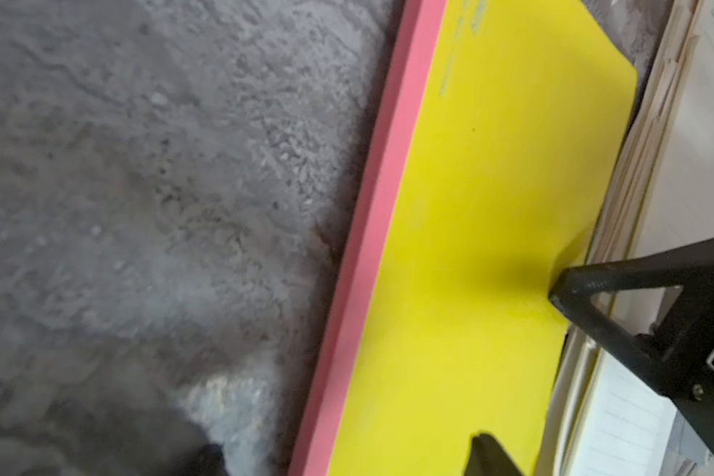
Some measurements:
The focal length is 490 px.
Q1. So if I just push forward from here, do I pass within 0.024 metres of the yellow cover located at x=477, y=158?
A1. No

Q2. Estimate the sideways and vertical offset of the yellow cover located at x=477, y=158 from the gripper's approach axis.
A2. Right by 0.037 metres, up by 0.031 metres

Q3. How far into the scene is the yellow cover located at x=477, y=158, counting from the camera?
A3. Roughly 0.137 metres

